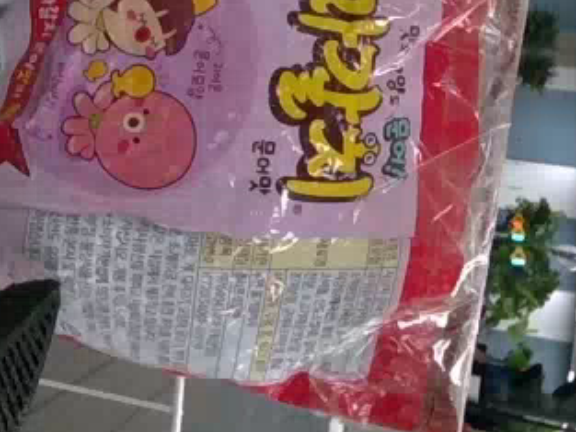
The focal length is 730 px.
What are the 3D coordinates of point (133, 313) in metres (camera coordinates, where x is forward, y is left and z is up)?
(0.208, 0.042, -0.026)

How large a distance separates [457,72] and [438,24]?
0.049 ft

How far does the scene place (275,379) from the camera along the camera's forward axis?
9.09 inches

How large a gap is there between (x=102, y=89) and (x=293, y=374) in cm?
10.7

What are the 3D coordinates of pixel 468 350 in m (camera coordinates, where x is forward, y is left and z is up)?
(0.229, -0.056, -0.041)

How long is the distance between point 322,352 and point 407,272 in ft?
0.120

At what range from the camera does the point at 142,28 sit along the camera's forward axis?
0.189 meters

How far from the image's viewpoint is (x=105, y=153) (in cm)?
19.1

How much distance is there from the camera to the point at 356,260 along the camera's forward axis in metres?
0.204

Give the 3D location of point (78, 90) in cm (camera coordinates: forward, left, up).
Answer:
(19.0, 5.5, 3.3)

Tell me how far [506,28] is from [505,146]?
0.035 m

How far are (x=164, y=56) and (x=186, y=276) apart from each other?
5.9cm

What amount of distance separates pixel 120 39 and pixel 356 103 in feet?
0.212

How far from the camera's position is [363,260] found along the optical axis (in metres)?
0.205

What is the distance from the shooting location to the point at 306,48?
0.186 metres

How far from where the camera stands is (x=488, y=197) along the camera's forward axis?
8.35 inches

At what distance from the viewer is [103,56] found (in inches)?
7.48

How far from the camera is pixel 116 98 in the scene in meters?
0.190
